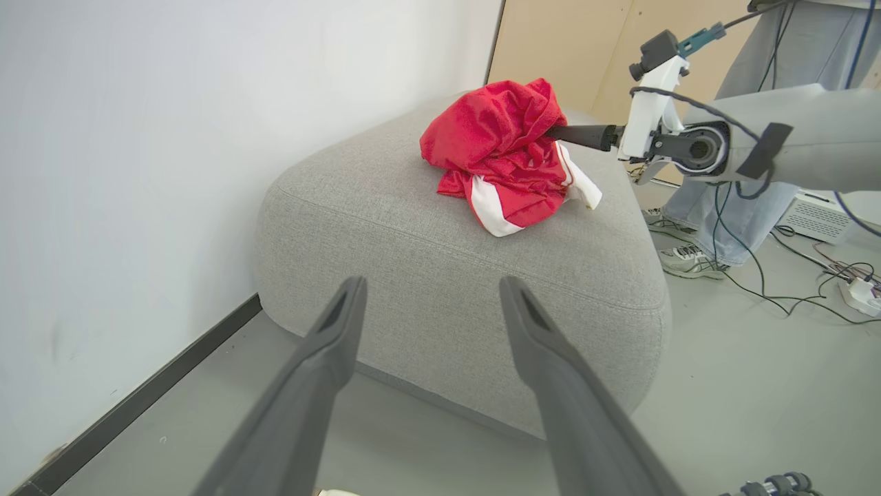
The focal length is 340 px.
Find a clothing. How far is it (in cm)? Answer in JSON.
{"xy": [502, 138], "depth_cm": 36.9}
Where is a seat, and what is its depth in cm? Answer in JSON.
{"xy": [385, 207], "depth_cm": 41.1}
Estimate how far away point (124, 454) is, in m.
0.421
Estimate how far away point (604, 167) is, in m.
0.626
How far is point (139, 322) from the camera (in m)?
0.444
